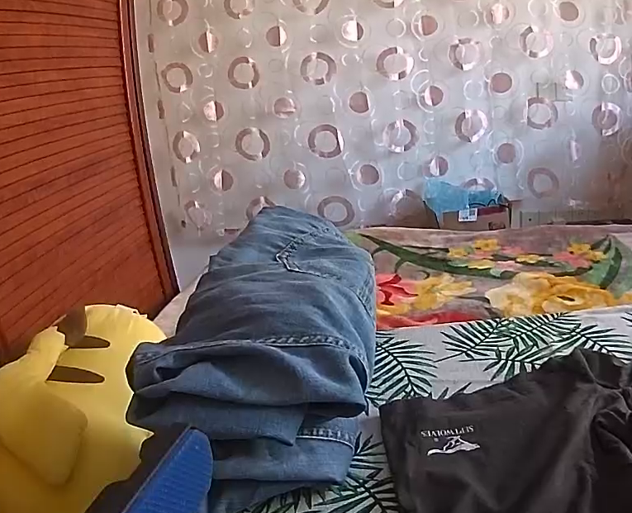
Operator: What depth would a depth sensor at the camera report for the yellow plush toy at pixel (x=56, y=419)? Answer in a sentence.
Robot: Relative to the camera, the yellow plush toy at pixel (x=56, y=419) sits at a depth of 54 cm.
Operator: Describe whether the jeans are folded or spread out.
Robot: The jeans are folded into a thick bundle.
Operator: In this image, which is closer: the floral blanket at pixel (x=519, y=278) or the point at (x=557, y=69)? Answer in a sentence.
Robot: Between the floral blanket at pixel (x=519, y=278) and the point at (x=557, y=69), the one more in the foreground is the floral blanket at pixel (x=519, y=278).
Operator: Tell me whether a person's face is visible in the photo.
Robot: No, there isn't one.
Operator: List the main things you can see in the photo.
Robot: There are blue jeans, a dark garment with a white logo, a yellow plush toy, a flowered blanket, leaf-print bedding, a slatted wooden panel, a patterned curtain and a box with blue plastic on it.
